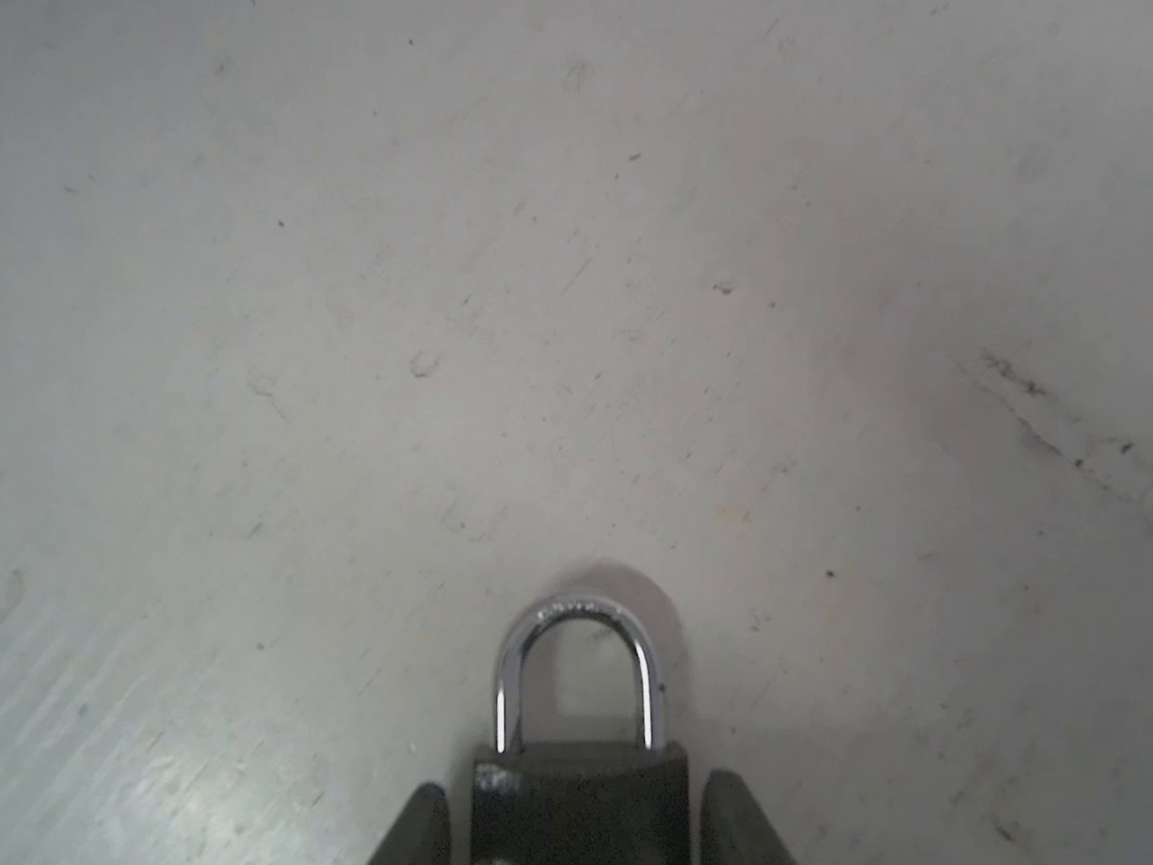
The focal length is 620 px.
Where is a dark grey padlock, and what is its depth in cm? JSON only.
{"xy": [583, 824], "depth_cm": 8.8}
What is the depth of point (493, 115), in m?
0.119
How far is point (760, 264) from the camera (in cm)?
11.4
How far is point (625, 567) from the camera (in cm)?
10.6
